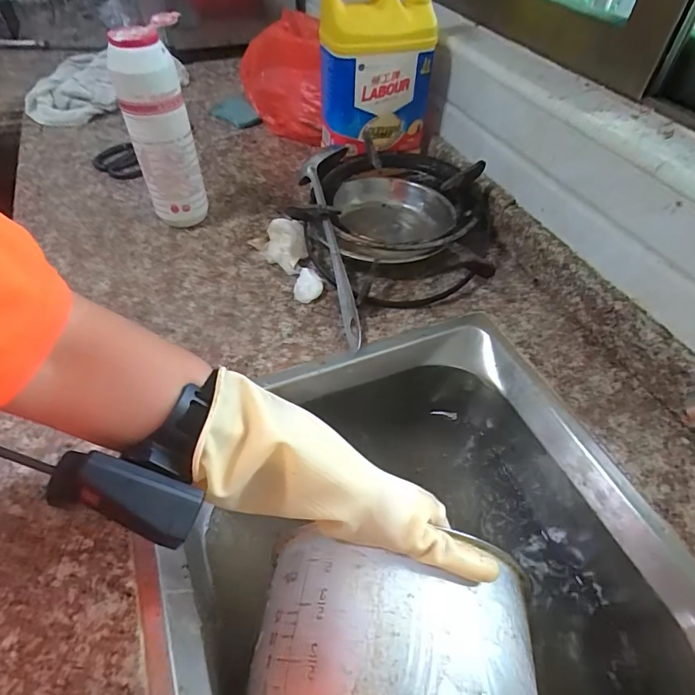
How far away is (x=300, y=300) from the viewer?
1.717 ft

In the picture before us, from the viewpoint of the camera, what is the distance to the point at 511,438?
0.524m

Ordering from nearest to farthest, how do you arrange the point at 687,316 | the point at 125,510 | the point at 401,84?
the point at 125,510 < the point at 687,316 < the point at 401,84

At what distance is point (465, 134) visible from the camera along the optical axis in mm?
645

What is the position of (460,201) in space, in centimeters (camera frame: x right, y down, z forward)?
(15.9, -20.6, 63.8)

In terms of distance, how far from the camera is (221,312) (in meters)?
0.517

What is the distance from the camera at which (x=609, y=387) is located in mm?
457

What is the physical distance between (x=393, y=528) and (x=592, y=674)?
10.09 inches

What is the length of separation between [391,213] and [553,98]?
0.805 feet

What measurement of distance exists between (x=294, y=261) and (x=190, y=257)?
138 mm

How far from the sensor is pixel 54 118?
0.836 m

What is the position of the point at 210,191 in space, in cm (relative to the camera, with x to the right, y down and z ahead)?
(-20.7, -23.5, 68.1)

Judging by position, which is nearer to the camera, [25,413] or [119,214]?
[25,413]

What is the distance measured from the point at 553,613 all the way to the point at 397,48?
67.7 cm

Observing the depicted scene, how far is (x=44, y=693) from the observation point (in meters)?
0.288

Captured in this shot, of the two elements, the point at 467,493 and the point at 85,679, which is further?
the point at 467,493

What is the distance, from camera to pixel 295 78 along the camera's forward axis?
2.565 ft

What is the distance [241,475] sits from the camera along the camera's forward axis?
0.933 feet

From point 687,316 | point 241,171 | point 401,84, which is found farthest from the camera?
point 241,171

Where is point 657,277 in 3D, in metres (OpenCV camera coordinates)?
(0.304, -0.068, 0.443)

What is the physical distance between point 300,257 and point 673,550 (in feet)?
1.535

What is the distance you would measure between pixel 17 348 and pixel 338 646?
26.1 centimetres

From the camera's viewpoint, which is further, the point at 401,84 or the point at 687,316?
the point at 401,84
